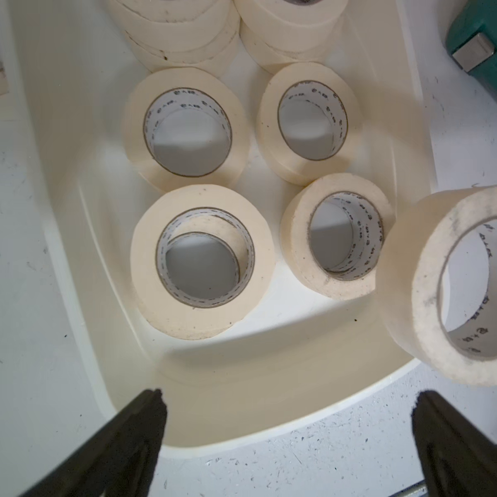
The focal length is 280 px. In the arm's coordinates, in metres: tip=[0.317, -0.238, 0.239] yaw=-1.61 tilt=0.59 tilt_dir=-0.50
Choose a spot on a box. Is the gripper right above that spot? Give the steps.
Box: pixel (44, 193)
Going straight down, the gripper lands at: (240, 318)
Error right in the image ≈ -0.134 m
Error up in the image ≈ 0.090 m
Image right, in the arm's axes = (cos(yaw), sin(yaw)) = (cos(-1.61), sin(-1.61)) = (-0.039, -0.999)
Image up, in the arm's axes = (-sin(yaw), cos(yaw)) = (0.999, -0.039)
Move = error right × image right + error up × image up = -0.134 × (-0.039, -0.999) + 0.090 × (0.999, -0.039) = (0.095, 0.130) m
Goal = tip + move = (0.317, -0.238) + (0.095, 0.130) = (0.412, -0.108) m
Length of the move = √(0.095² + 0.130²) = 0.161 m
Lined up (within 0.02 m)? 0.161 ≥ 0.02, so no
